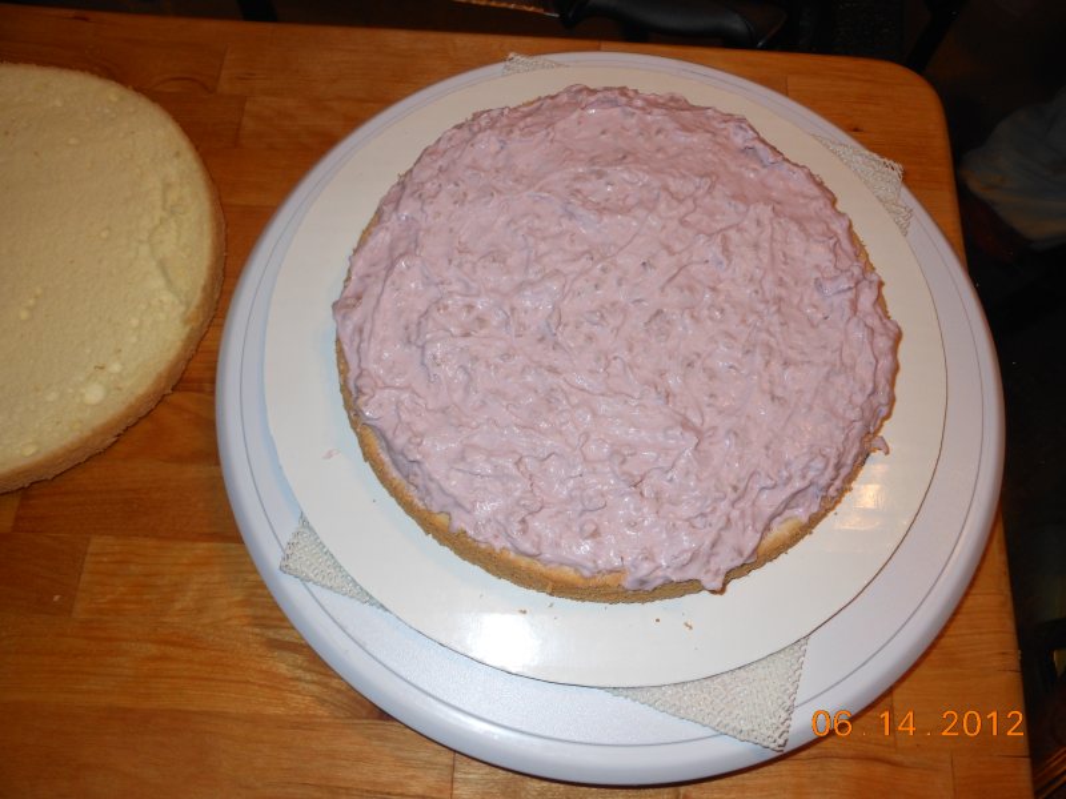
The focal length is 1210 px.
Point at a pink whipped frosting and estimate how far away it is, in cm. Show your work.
Position in the image: (618, 334)
Opposite edges: (351, 266), (890, 402)
Size in the image = sqrt((890 - 351)^2 + (402 - 266)^2) = 556 px
Real size: about 21.6 cm
Distance from the camera = focal length * real size / size in the image = 1210 * 21.6 / 556 = 47.0 cm
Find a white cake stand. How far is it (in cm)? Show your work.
Position in the image: (596, 714)
Opposite edges: (249, 543), (990, 522)
Size in the image = sqrt((990 - 249)^2 + (543 - 522)^2) = 741 px
Real size: about 30.5 cm
Distance from the camera = focal length * real size / size in the image = 1210 * 30.5 / 741 = 49.8 cm
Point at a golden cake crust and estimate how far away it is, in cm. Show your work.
Position in the image: (564, 573)
Opposite edges: (400, 505), (808, 533)
Size in the image = sqrt((808 - 400)^2 + (533 - 505)^2) = 409 px
Real size: about 16.3 cm
Distance from the camera = focal length * real size / size in the image = 1210 * 16.3 / 409 = 48.2 cm
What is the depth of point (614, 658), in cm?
48.2
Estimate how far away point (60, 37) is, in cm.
65.7
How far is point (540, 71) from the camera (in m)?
0.595
